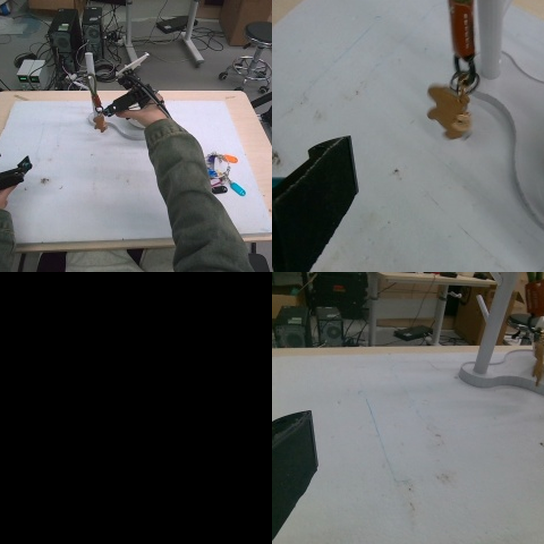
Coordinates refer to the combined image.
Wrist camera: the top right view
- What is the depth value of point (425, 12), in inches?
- 13.1 in
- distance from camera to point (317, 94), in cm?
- 34.1 cm
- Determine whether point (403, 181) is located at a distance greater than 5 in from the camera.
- yes
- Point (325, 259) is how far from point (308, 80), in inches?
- 8.7 in
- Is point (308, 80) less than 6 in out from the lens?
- no
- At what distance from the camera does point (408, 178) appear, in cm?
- 26.8 cm
